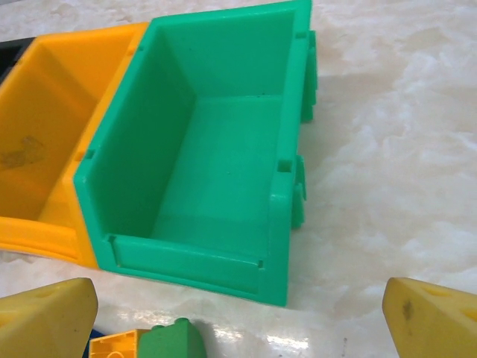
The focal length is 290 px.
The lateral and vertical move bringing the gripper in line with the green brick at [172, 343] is 4cm left and 8cm down.
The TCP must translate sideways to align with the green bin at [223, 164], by 1cm left.
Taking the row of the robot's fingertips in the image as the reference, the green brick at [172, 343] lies below it.
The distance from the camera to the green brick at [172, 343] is 16cm.
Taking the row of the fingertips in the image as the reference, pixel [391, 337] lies below it.
